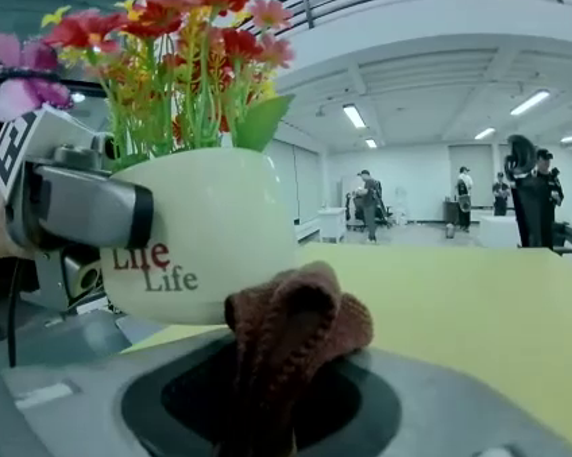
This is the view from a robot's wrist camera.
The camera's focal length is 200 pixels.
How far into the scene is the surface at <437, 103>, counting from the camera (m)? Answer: 3.06 m
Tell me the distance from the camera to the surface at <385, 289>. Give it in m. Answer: 0.47 m
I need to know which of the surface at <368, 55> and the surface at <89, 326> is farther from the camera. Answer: the surface at <368, 55>
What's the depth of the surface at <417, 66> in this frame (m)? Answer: 2.07 m
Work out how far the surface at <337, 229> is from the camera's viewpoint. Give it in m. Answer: 4.69 m
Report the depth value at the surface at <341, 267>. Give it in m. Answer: 0.65 m
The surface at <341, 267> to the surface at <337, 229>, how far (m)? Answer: 4.17 m
